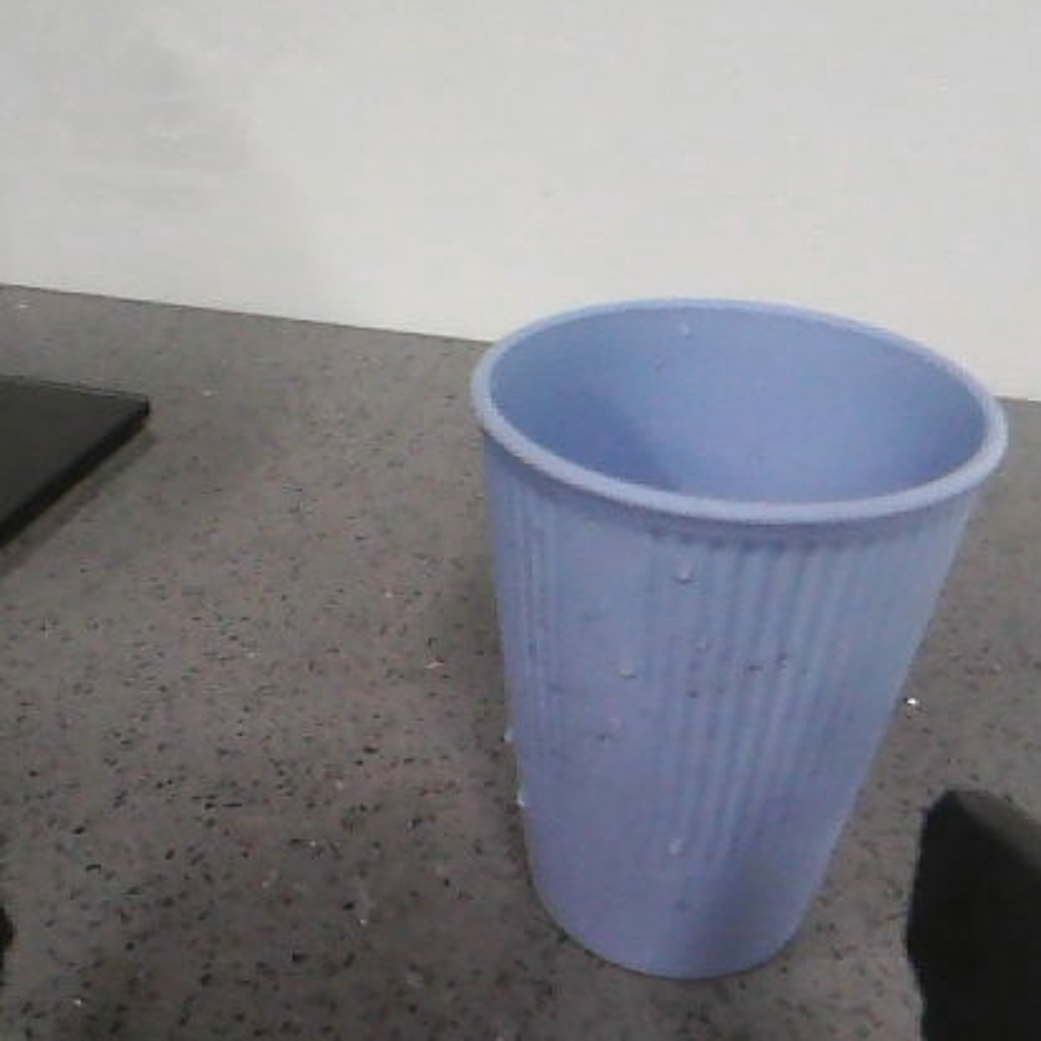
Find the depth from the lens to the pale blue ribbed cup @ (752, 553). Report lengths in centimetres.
16.6 centimetres

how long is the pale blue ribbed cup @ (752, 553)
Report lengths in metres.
0.119 metres

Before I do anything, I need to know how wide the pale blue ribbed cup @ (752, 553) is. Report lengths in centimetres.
6.8 centimetres

